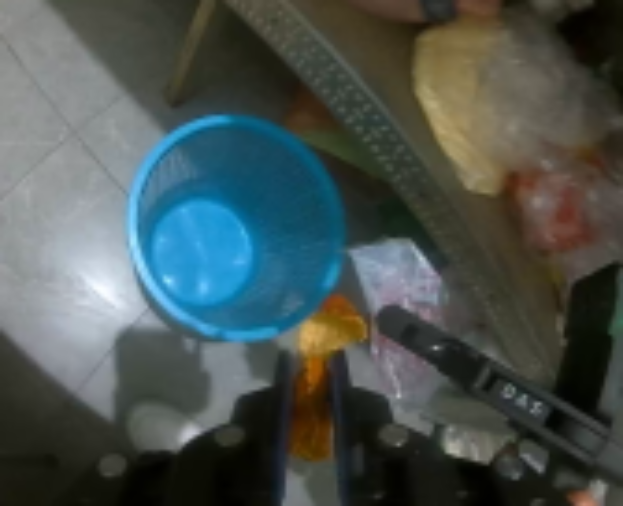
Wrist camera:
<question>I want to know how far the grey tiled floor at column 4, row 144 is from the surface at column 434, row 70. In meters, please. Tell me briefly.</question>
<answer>Straight line: 0.628 meters.</answer>
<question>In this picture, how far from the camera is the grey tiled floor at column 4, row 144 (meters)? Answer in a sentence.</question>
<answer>It's 0.445 meters away.</answer>
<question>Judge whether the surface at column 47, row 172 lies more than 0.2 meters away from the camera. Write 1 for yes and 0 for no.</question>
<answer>1</answer>
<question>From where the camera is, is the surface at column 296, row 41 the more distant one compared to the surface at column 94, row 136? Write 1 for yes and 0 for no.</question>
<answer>0</answer>
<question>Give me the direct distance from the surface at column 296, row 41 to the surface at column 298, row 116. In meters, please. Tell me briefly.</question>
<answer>Looks like 0.248 meters.</answer>
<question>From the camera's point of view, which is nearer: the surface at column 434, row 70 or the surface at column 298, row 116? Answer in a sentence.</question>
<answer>The surface at column 434, row 70 is closest.</answer>
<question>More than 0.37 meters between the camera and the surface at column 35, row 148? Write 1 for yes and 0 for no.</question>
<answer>1</answer>
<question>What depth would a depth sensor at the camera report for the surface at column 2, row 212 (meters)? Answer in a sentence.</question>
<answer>The camera is 0.438 meters from the surface at column 2, row 212.</answer>
